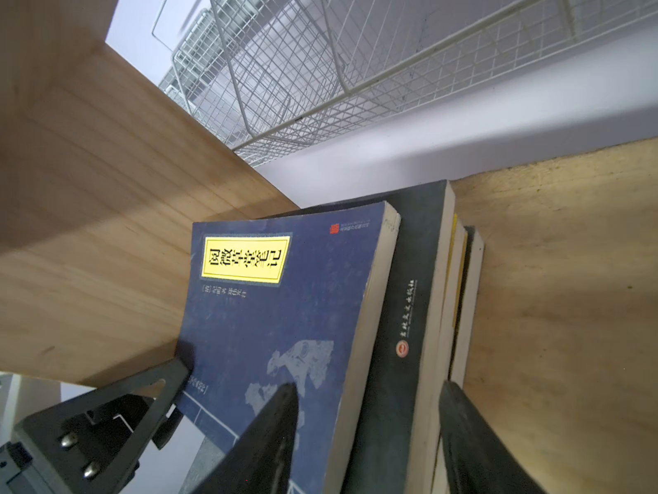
[request] how much to nudge the hand left or right for the black book near (408, 300)
[reply] 2.0 centimeters to the right
[request] How close are the fingertips to the yellow label near (245, 260), distance-wise?
[reply] 13.4 centimeters
[request] Looking at the wrist camera feed, what's the up/down separation between the black book near (408, 300) and the gripper's pointing line?
[reply] 0.7 centimeters up
